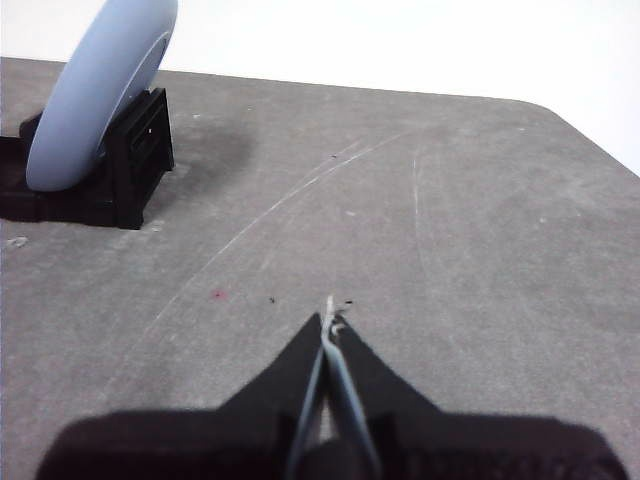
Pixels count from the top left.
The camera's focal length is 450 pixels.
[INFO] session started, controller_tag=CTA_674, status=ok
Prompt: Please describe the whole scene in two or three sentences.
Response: A worn grey surface with pale scratches and a small red mark fills most of the view, against a plain white background. At the upper left, a pale blue round dish leans in a black rack. The dark gripper is visible at the bottom edge, and the middle of the surface is clear.

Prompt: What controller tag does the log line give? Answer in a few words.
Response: CTA_674

Prompt: Pick the nearer of the blue plate seen at [100, 89] and the spot at [430, 295].
Response: blue plate seen at [100, 89]

Prompt: what is distance between the spot at [536, 321] and the blue plate seen at [100, 89]
I need it in inches.
Response: 12.6

Prompt: How far off is the spot at [442, 96] from whoever took this picture, in inches?
Response: 29.6

Prompt: Range to the spot at [536, 321], in inches?
Response: 12.3

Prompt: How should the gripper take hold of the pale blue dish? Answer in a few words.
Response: Gently pinch its exposed upper rim.

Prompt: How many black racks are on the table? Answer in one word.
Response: One

